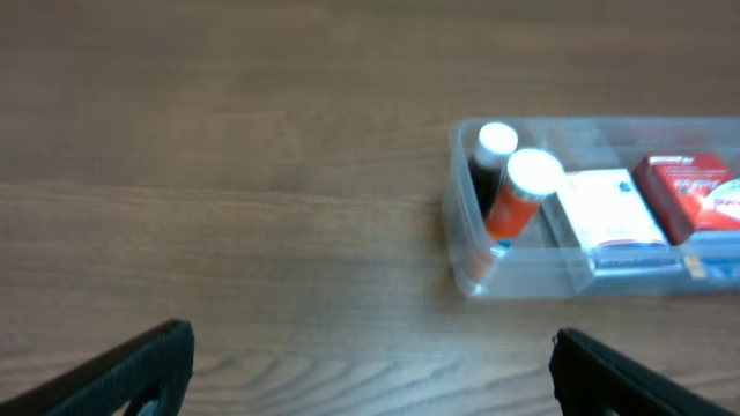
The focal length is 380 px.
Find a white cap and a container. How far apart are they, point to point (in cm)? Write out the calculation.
White cap: at (497, 136), depth ≈ 27.9 cm
Container: at (605, 142), depth ≈ 33.7 cm
Difference across the image ≈ 11.7 cm
Depth difference = 33.7 − 27.9 = 5.8 cm
Distance = √(difference across the image² + depth difference²) = √(11.7² + 5.8²) = 13.1 cm
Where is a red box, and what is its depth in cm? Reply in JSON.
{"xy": [687, 183], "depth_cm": 32.8}
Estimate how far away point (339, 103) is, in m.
0.46
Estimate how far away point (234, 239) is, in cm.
34.7
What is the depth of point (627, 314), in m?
0.33
